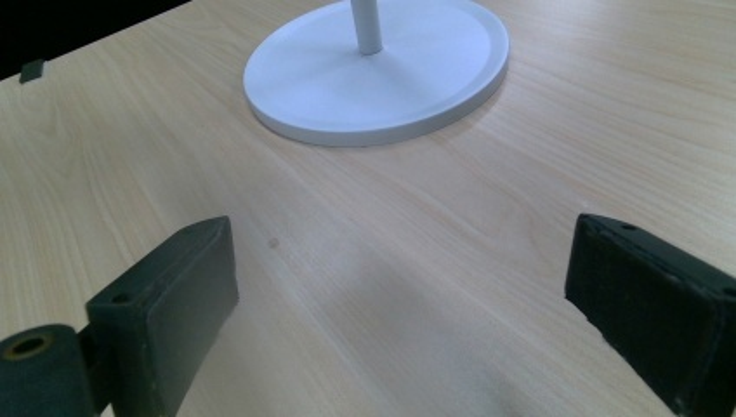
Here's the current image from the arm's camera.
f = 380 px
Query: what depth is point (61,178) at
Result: 27.1 cm
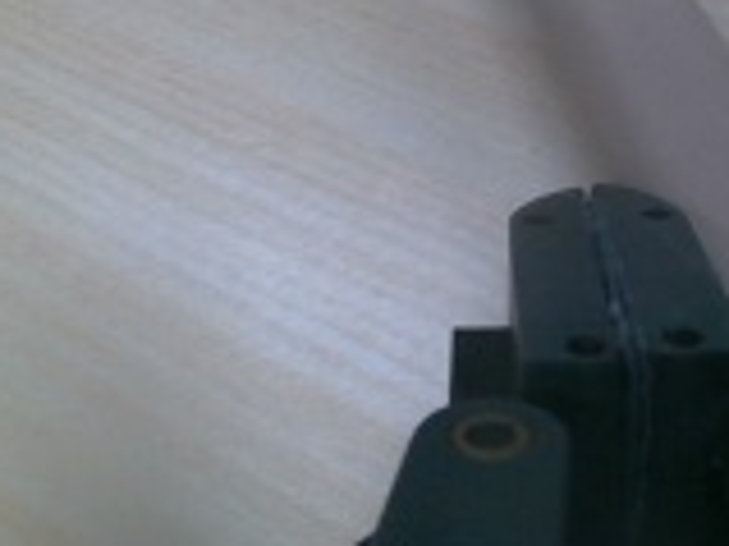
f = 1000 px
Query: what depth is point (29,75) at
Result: 14.7 cm
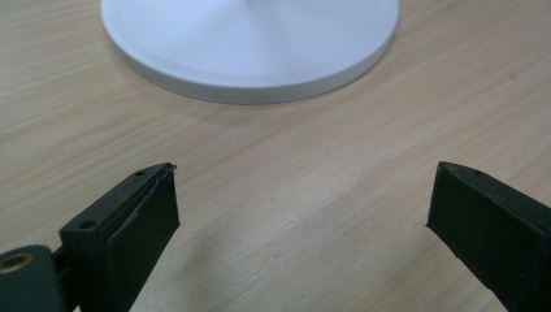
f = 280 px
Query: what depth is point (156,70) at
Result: 15.8 cm
